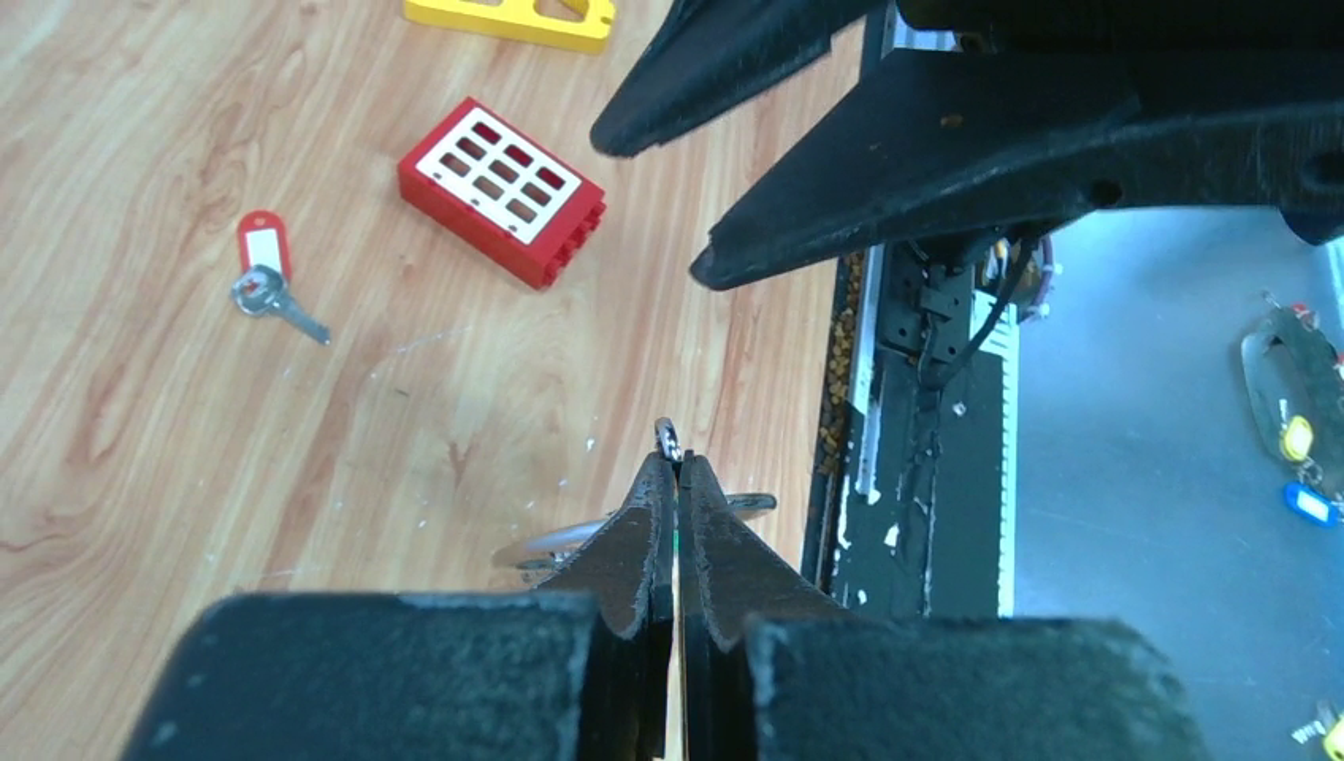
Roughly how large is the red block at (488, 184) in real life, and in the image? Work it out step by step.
Physical size: about 10.2 cm
Edges: (424, 139), (578, 246)
Size in the image = sqrt((578 - 424)^2 + (246 - 139)^2) = 188 px
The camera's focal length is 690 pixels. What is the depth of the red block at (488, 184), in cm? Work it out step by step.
Depth = focal length * physical size / size in the image = 690 * 10.2 / 188 = 37.4 cm
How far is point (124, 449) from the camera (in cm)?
31.4
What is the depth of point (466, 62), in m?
0.436
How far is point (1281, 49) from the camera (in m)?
0.106
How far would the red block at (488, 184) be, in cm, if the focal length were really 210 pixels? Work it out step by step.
Depth = focal length * physical size / size in the image = 210 * 10.2 / 188 = 11.4 cm
